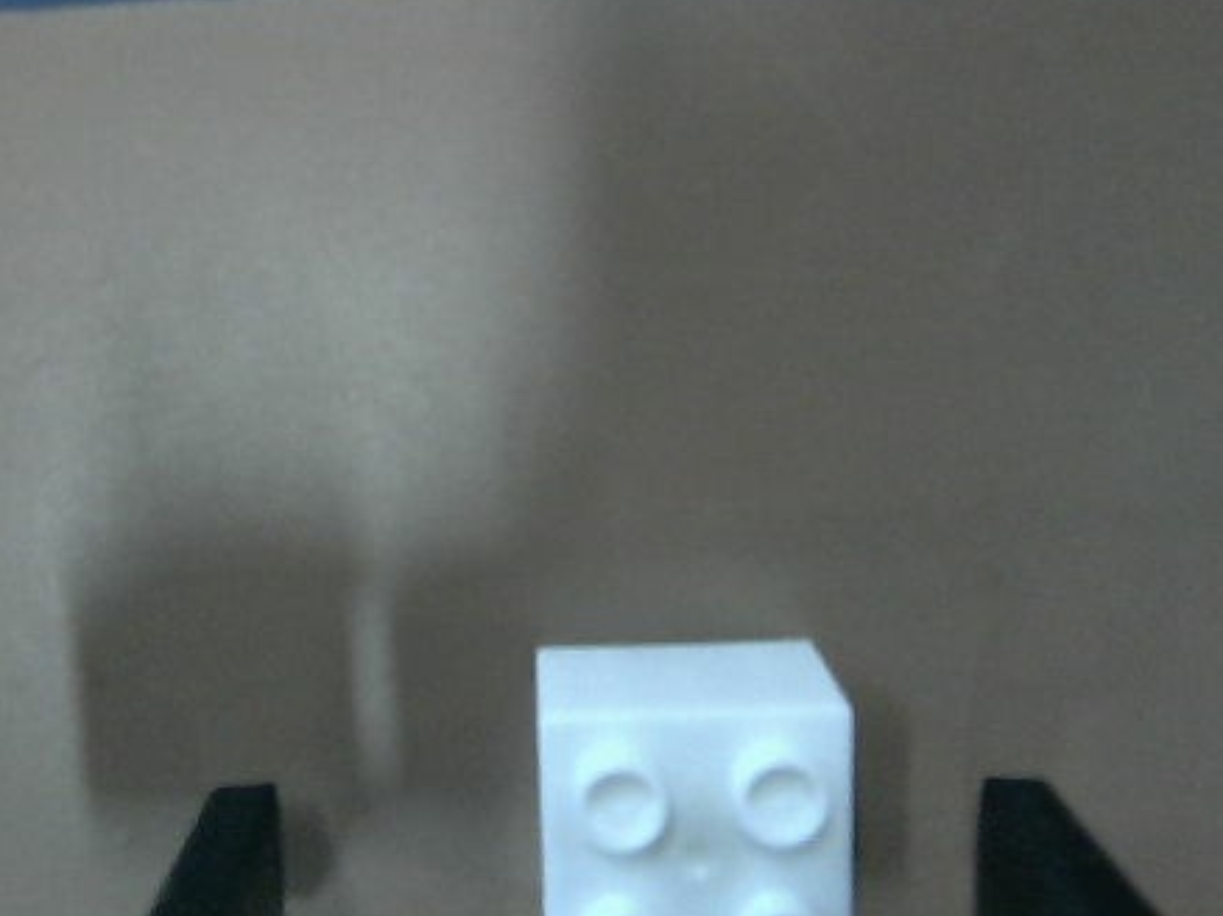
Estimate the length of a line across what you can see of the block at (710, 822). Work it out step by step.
Real size ≈ 3.3 cm
Edges: (543, 826), (850, 819)
Apparent size = √((850 − 543)² + (826 − 819)²) = 307 px
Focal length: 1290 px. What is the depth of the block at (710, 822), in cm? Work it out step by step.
Depth = focal length × real size ÷ apparent size = 1290 × 3.3 ÷ 307 = 13.9 cm
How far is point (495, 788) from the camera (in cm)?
16.0
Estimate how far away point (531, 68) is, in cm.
14.7
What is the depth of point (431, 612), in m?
0.156
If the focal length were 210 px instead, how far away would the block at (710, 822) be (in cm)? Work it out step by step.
Depth = focal length × real size ÷ apparent size = 210 × 3.3 ÷ 307 = 2.3 cm
